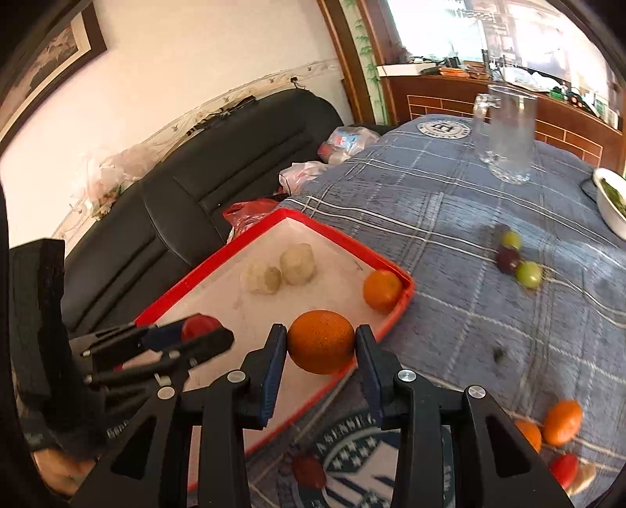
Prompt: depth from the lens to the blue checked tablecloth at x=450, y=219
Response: I'd estimate 24.9 cm.

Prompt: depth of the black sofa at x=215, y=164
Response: I'd estimate 84.8 cm.

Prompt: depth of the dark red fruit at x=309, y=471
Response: I'd estimate 12.3 cm.

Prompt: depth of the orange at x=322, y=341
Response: I'd estimate 10.9 cm.

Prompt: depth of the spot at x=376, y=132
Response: I'd estimate 91.7 cm.

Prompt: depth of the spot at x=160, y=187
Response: I'd estimate 74.1 cm.

